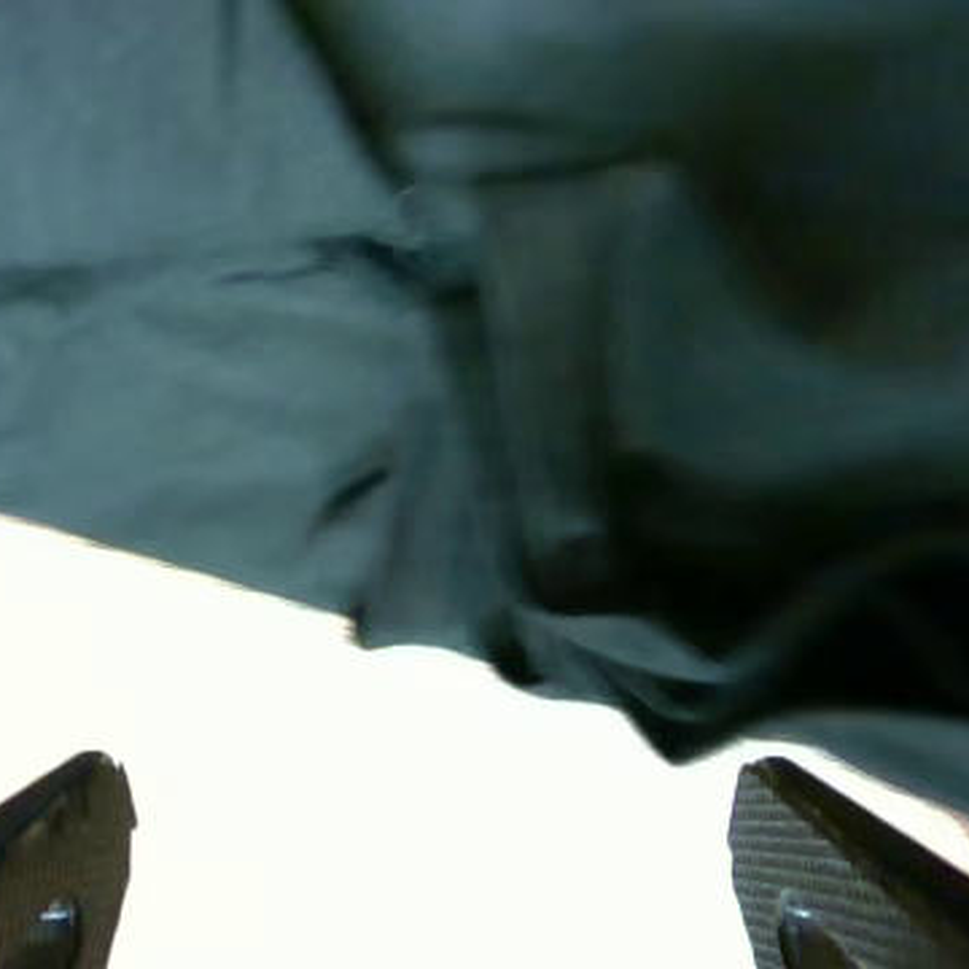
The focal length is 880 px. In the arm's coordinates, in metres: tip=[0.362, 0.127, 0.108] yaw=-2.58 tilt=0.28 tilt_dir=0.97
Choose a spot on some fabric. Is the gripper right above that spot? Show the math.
Fabric: pixel (528, 324)
Where the gripper would land: (528, 498)
Error right in the image ≈ -0.004 m
Error up in the image ≈ 0.028 m
Image right, in the arm's axes = (cos(yaw), sin(yaw)) = (cos(-2.58), sin(-2.58)) = (-0.846, -0.533)
Image up, in the arm's axes = (-sin(yaw), cos(yaw)) = (0.533, -0.846)
Move = error right × image right + error up × image up = -0.004 × (-0.846, -0.533) + 0.028 × (0.533, -0.846) = (0.018, -0.022) m
New position = tip + move = (0.362, 0.127) + (0.018, -0.022) = (0.380, 0.105) m
Length of the move = √(0.018² + (-0.022)²) = 0.028 m
Lined up (within 0.02 m)? 0.028 ≥ 0.02, so no
